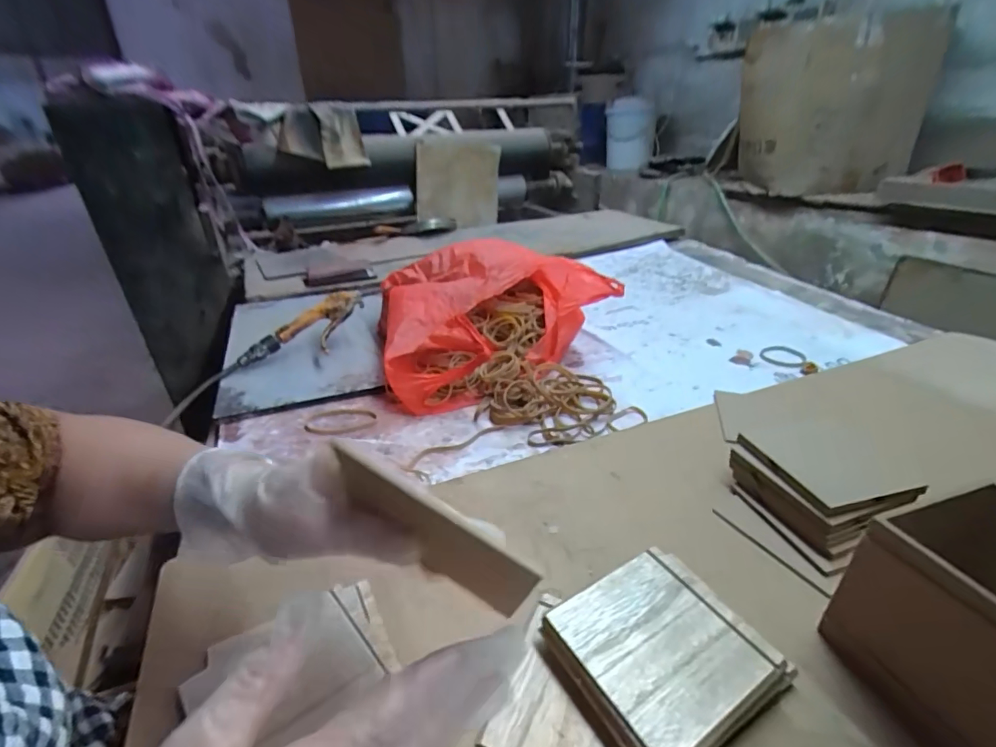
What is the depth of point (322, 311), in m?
0.660
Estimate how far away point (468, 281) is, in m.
0.636
